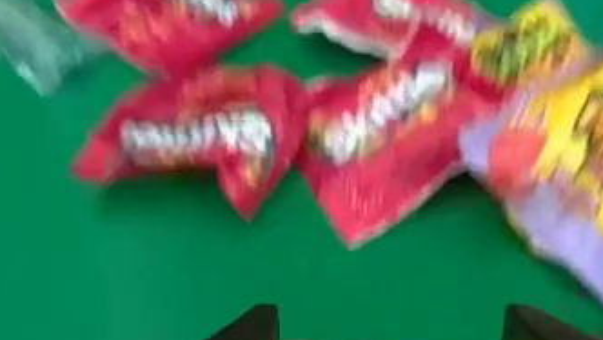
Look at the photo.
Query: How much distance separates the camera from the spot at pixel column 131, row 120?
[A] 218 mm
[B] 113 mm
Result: A
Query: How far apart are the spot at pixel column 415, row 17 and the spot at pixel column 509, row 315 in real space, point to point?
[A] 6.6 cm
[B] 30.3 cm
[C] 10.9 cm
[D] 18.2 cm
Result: D
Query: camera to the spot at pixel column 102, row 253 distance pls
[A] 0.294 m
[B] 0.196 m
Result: B
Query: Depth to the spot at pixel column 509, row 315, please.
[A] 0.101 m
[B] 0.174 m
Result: A
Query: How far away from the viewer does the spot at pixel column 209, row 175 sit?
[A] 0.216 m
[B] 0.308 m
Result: A
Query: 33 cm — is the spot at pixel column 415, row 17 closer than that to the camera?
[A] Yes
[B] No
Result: A
